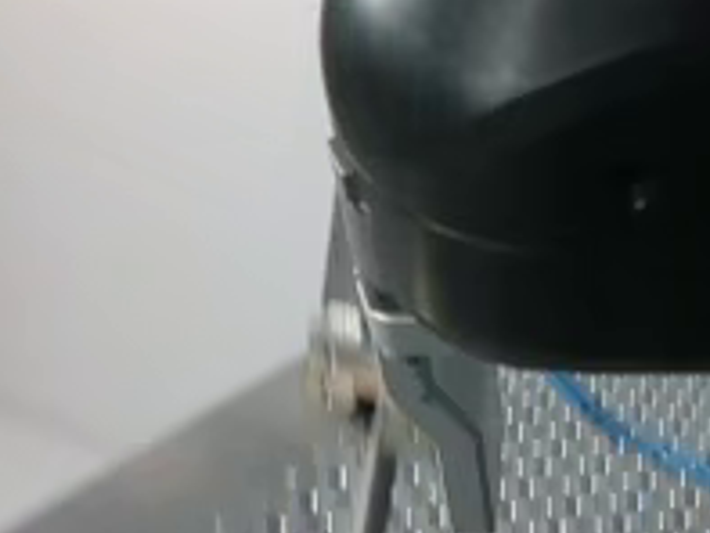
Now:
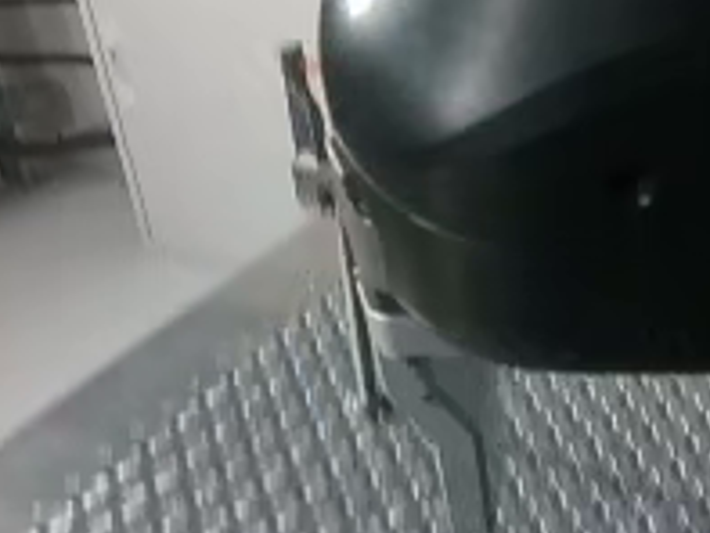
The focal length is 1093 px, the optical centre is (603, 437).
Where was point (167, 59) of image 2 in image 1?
[2, 159]
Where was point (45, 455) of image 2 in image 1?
out of view
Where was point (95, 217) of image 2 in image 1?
out of view
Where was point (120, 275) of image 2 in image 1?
out of view
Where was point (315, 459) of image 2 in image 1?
out of view
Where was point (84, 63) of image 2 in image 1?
out of view
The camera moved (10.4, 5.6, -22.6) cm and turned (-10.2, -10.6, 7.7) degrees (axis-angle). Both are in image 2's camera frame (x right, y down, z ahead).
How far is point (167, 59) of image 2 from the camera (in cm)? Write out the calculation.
Same point in image 1: (2, 159)
Lens distortion: small
Corrected for the turn = (2, 159) rotated by (10.2, 10.6, -7.7) degrees = (177, 43)
Shift in y = 43 - 59 = -16 px
Pixels from centre = 43 - 437 = -394 px
Depth = (focal length * move down - pixels from centre * move ahead) / shift = (1093 * 5.6 - (-394) * (-22.6)) / (-16) = (6120.8 - 8904.4) / (-16) = -2783.6 / (-16) = 174.0 cm
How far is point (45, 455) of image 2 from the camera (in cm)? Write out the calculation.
Same point in image 1: out of view, so can't triangulate
Depth ≈ 48.3 cm
